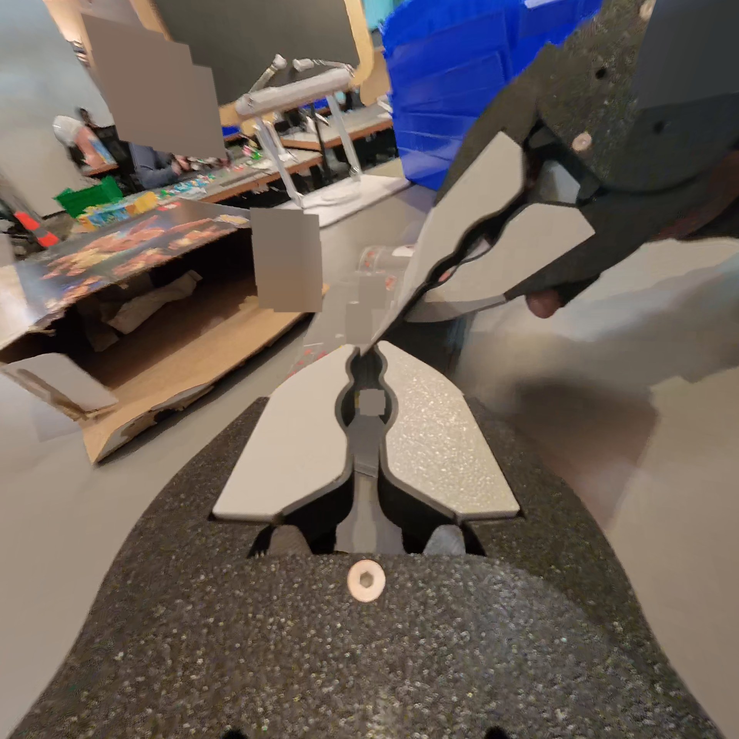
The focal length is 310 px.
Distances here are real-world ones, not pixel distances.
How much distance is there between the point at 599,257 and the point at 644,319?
0.502 feet

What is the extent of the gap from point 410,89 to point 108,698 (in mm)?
609

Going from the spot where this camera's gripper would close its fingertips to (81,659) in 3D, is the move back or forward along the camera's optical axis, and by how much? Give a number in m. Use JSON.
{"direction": "back", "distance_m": 0.099}

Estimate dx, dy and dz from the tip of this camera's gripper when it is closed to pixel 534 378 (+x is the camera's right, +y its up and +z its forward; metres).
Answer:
(0.114, -0.016, 0.068)

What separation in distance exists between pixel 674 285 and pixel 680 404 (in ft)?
0.42

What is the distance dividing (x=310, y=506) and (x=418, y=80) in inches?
22.12

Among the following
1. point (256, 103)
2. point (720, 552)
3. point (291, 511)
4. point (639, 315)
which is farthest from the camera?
point (256, 103)

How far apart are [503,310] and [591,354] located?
77 millimetres

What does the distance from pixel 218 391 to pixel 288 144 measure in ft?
7.17

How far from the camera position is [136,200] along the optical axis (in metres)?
1.35

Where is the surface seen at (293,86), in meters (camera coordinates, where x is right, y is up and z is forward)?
(-0.115, 0.431, 0.472)

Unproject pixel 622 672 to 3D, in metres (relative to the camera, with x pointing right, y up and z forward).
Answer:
(0.033, -0.040, 0.041)

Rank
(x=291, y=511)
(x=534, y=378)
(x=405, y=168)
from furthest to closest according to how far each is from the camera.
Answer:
(x=405, y=168) > (x=534, y=378) > (x=291, y=511)

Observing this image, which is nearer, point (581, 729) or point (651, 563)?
point (581, 729)

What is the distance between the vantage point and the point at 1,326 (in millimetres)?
251

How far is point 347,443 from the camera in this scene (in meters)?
0.08

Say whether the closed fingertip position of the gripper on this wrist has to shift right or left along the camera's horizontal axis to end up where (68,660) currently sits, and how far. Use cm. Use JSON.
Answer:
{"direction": "left", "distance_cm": 4.3}

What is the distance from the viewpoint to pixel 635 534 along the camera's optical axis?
0.14 m

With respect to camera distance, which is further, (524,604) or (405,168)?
(405,168)

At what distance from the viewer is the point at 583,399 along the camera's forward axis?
194 mm

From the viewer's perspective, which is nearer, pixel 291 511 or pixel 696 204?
pixel 291 511

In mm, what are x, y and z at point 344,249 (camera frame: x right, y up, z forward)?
(-34, 162, 418)

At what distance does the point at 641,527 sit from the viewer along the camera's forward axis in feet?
0.47

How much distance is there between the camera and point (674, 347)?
20.7 cm

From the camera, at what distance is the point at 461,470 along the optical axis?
0.07m

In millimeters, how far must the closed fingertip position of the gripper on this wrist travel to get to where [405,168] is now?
550

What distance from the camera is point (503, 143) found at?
0.456ft
